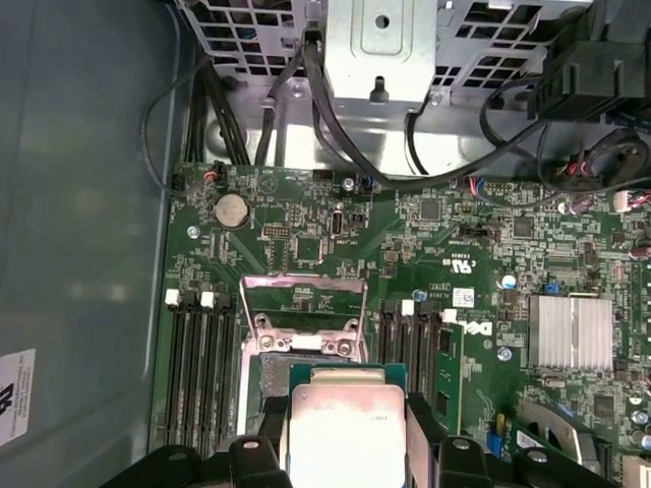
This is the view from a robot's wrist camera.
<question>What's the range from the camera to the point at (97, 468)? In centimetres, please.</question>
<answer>19.1</answer>
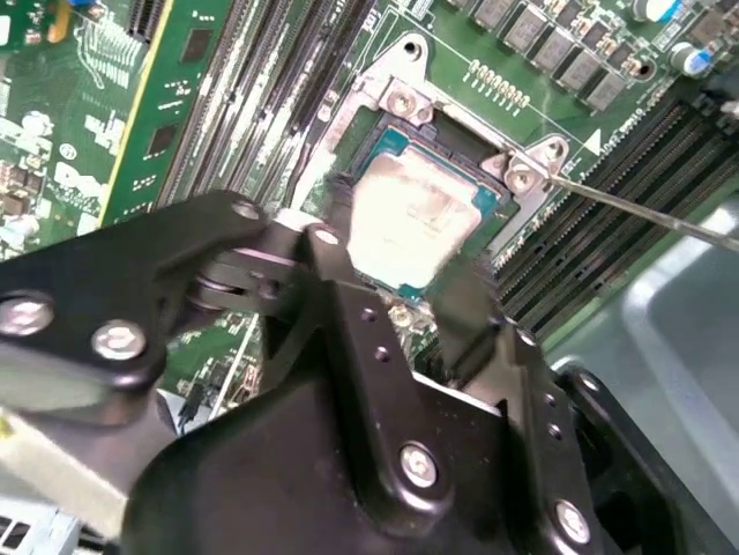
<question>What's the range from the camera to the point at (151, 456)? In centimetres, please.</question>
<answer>6.1</answer>
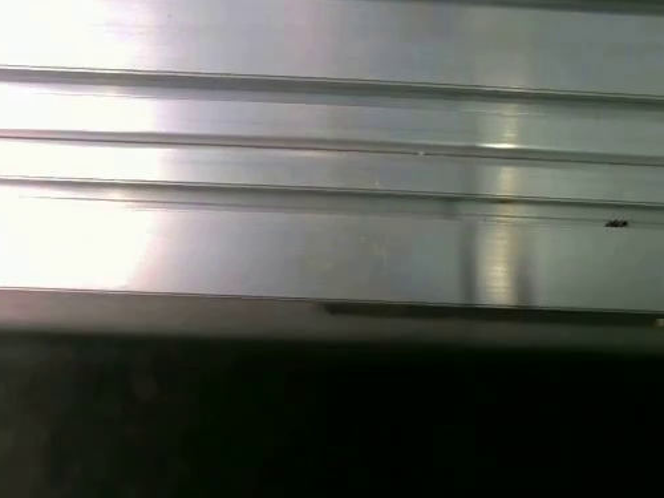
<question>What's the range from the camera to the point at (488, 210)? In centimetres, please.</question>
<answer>20.2</answer>
